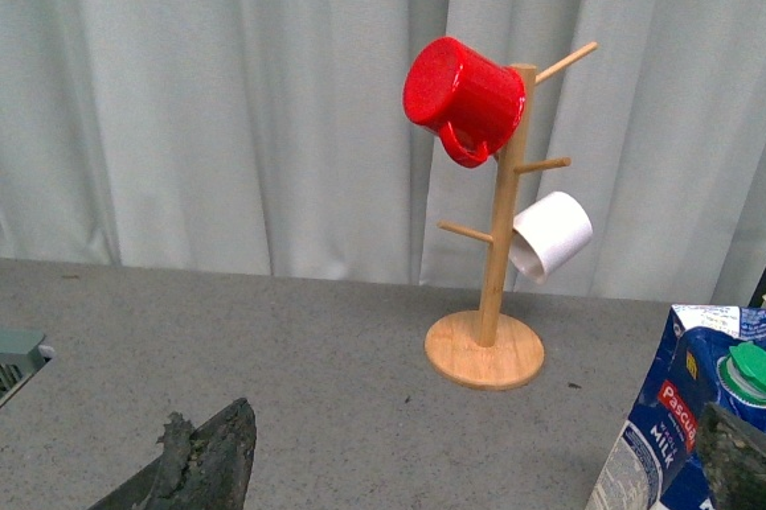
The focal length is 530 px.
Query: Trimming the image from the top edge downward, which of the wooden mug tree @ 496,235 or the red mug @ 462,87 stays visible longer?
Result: The wooden mug tree.
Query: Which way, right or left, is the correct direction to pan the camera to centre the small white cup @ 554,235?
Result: Right.
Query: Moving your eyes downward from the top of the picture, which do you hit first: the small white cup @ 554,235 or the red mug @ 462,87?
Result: The red mug.
